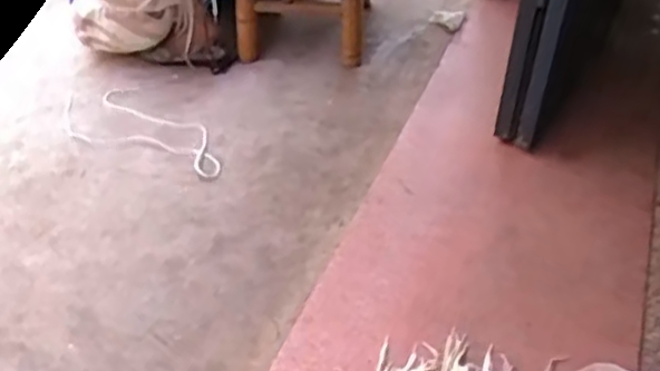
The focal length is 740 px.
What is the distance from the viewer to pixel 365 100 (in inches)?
67.03

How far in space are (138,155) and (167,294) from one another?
42.1 centimetres

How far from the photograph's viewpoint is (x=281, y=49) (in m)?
1.981

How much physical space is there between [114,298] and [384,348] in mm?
457

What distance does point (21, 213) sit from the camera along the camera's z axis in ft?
4.715

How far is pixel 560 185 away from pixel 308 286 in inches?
22.30

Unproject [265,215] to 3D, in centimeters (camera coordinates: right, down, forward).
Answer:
(-11.9, 5.6, 138.4)

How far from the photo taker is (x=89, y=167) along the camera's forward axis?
1549 millimetres

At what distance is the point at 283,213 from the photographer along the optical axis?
138.4cm

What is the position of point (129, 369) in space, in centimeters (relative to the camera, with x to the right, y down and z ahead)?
(-30.2, 27.8, 112.4)

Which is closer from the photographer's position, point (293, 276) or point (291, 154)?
point (293, 276)

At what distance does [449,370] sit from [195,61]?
102.9cm

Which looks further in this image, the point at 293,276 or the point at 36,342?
the point at 293,276

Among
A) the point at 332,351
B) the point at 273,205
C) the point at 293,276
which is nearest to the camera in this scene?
the point at 332,351

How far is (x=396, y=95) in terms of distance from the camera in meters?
1.704

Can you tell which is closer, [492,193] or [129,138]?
[492,193]

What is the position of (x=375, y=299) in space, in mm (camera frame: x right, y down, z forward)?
(74, 186, 1212)

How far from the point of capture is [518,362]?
1.127 m

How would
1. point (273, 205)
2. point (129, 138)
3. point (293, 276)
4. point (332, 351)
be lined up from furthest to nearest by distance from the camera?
1. point (129, 138)
2. point (273, 205)
3. point (293, 276)
4. point (332, 351)

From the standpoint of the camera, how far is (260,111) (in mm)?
1680

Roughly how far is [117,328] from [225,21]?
83.9cm

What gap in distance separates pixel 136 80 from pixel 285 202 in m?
0.596

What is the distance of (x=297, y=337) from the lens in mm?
1145
